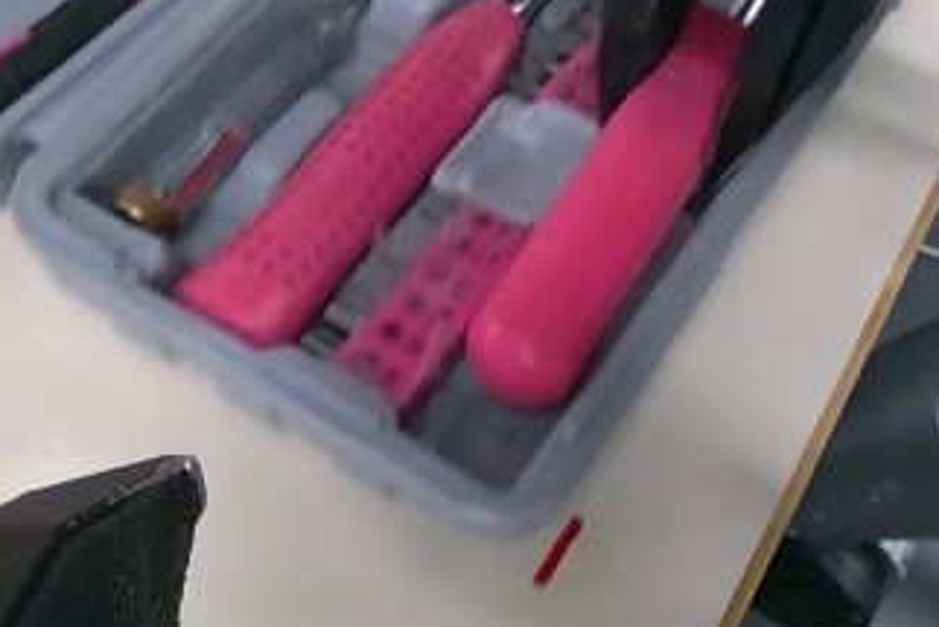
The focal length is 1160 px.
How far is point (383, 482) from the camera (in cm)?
20.3
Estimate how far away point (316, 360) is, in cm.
21.0
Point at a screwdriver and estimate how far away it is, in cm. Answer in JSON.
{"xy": [275, 275], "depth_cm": 21.7}
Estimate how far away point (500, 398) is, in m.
0.215
